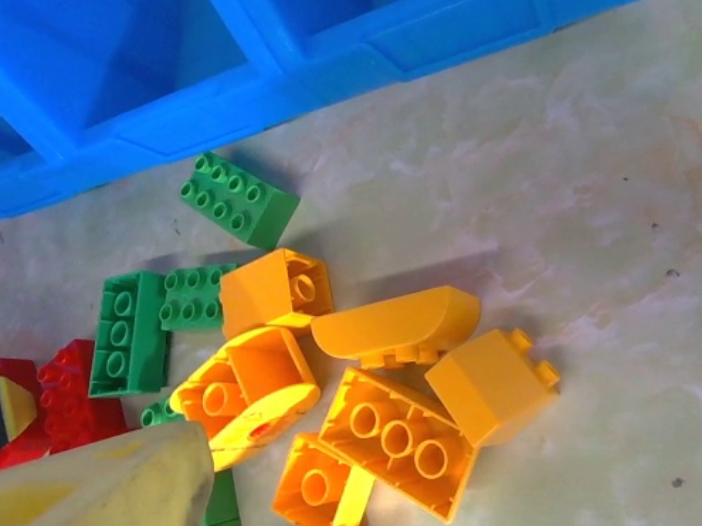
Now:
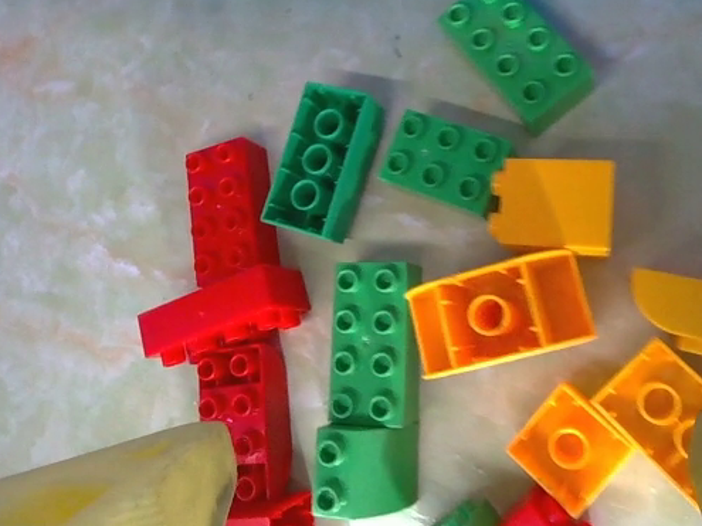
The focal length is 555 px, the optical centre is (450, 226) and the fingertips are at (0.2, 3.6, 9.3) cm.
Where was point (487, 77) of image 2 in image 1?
[218, 224]
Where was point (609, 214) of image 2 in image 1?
[289, 286]
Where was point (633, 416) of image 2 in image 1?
[350, 438]
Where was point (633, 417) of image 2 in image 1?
[350, 440]
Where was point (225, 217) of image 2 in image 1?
[66, 406]
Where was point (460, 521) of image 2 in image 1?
out of view
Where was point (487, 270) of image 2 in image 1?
[208, 365]
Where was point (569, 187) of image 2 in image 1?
[261, 279]
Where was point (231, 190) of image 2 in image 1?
[68, 382]
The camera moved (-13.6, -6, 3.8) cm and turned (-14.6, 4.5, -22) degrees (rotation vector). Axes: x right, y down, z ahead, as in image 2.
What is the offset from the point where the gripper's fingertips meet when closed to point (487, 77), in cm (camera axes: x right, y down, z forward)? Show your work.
Match in image 1: (218, 224)
Lens distortion: small
Without the rotation = (218, 224) rotated by (14.6, -4.5, 22) degrees = (199, -26)
Disparity in x = 199 - 487 = -288 px
Pixels from centre = 199 - 450 = -251 px
Depth = (focal length * move right - pixels from centre * move ahead) / disparity = (555 * (-13.6) - (-251) * 3.8) / (-288) = (-7548 - (-953.8)) / (-288) = -6594.2 / (-288) = 22.9 cm
Right of the camera = (x - centre x) * depth / focal length = (487 - 450) * 22.9 / 555 = 1.5 cm
Down from the camera = (y - centre y) * depth / focal length = (77 - 226) * 22.9 / 555 = -6.1 cm
From the fingertips = (right, down, depth) - fingertips = (1.5, -6.1, 22.9) - (0.2, 3.6, 9.3) = (1.3, -9.7, 13.6) cm
If I closed now, would that point be between the fingertips? no
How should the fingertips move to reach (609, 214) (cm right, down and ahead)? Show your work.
Match in image 1: (289, 286)
Lens distortion: small
Without the rotation = (289, 286) rotated by (14.6, -4.5, 22) degrees = (254, 70)
Disparity in x = 254 - 609 = -355 px
Pixels from centre = 254 - 450 = -196 px
Depth = (focal length * move right - pixels from centre * move ahead) / disparity = (555 * (-13.6) - (-196) * 3.8) / (-355) = (-7548 - (-744.8)) / (-355) = -6803.2 / (-355) = 19.2 cm
Right of the camera = (x - centre x) * depth / focal length = (609 - 450) * 19.2 / 555 = 5.5 cm
Down from the camera = (y - centre y) * depth / focal length = (214 - 226) * 19.2 / 555 = -0.4 cm
From the fingertips = (right, down, depth) - fingertips = (5.5, -0.4, 19.2) - (0.2, 3.6, 9.3) = (5.3, -4.0, 9.9) cm
If I closed now, would that point be between the fingertips? no
